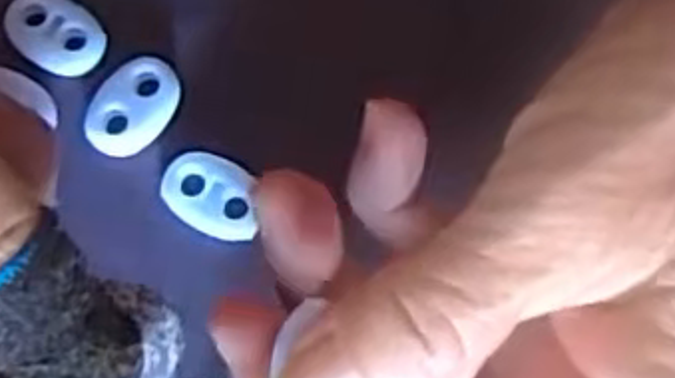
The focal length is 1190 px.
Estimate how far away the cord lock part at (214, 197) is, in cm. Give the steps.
Edge pixels: (159, 195), (252, 195)
Physical size ≈ 1.9 cm
Size in pixels = 252 - 159 = 93 px
Distance from the camera = focal length * physical size / size in pixels = 1190 * 1.9 / 93 = 24.3 cm
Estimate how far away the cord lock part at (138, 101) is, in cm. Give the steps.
Edge pixels: (166, 62), (101, 153)
Physical size ≈ 2.3 cm
Size in pixels = sqrt((166 - 101)^2 + (153 - 62)^2) = 112 px
Distance from the camera = focal length * physical size / size in pixels = 1190 * 2.3 / 112 = 24.4 cm
